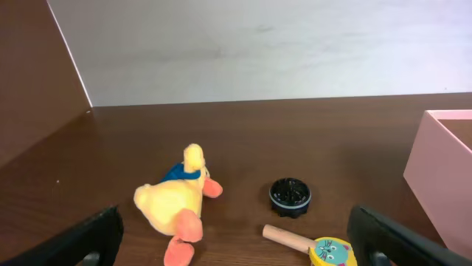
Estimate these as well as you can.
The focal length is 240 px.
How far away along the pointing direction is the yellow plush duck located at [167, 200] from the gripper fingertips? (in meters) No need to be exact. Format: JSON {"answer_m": 0.14}
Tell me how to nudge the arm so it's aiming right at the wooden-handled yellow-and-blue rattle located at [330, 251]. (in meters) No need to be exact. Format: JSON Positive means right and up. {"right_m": 0.09, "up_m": -0.14}
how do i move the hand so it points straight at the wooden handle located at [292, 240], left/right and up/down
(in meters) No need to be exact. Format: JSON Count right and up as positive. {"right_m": 0.06, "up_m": -0.15}
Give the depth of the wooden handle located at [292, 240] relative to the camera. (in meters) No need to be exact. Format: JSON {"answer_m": 0.26}
